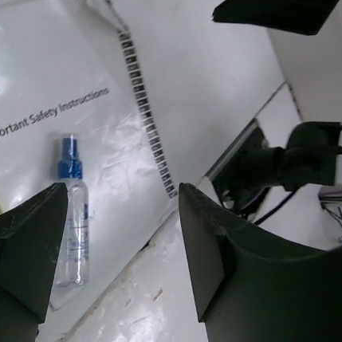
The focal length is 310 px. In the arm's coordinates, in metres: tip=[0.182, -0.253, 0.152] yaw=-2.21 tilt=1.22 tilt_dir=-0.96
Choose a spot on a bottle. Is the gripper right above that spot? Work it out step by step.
Bottle: pixel (71, 230)
Spot straight below the gripper: (8, 203)
Error right in the picture ≈ 0.043 m
Error up in the picture ≈ -0.023 m
Picture right, in the arm's axes = (cos(yaw), sin(yaw)) = (cos(-2.21), sin(-2.21)) = (-0.597, -0.803)
Picture up, in the arm's axes = (-sin(yaw), cos(yaw)) = (0.803, -0.597)
Move = error right × picture right + error up × picture up = 0.043 × (-0.597, -0.803) + (-0.023) × (0.803, -0.597) = (-0.044, -0.021) m
Goal = tip + move = (0.182, -0.253) + (-0.044, -0.021) = (0.138, -0.274) m
Distance to move = √((-0.044)² + (-0.021)²) = 0.049 m
Lined up (within 0.02 m)? 0.049 ≥ 0.02, so no
